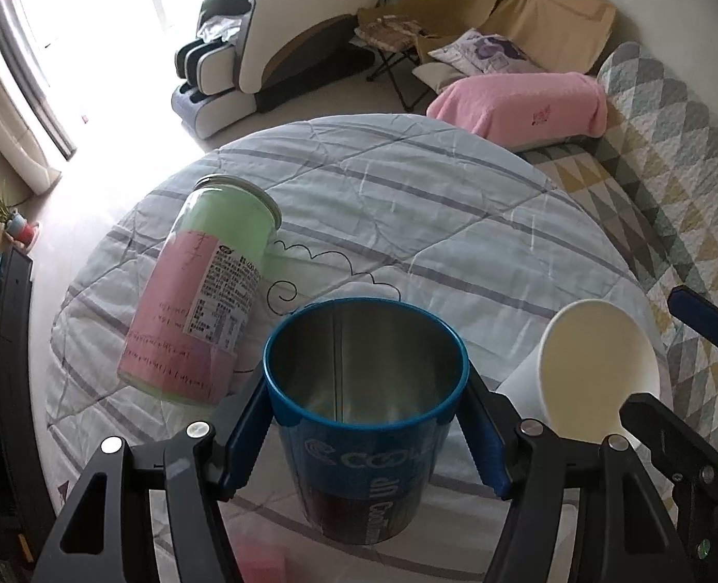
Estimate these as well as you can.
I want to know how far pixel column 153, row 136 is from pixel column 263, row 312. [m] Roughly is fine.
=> Approx. 1.89m
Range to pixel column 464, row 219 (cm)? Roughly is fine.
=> Approx. 23cm
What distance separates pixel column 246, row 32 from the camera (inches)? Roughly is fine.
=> Approx. 37in
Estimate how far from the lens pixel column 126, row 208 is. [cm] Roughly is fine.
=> Approx. 118cm
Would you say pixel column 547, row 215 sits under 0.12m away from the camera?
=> No
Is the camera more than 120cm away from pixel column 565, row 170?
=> No
